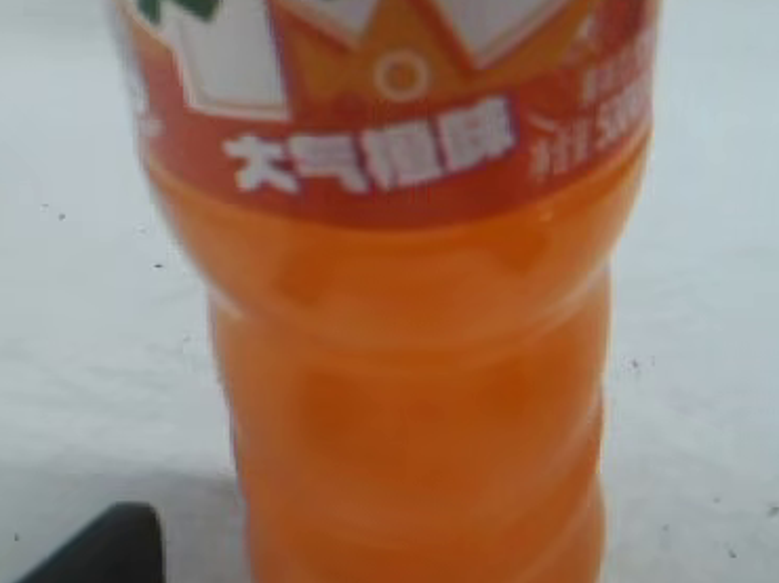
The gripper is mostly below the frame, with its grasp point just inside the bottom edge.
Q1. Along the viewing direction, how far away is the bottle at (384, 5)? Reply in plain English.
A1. Close to 8.3 centimetres.

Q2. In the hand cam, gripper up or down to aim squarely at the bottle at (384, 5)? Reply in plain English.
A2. The answer is up.

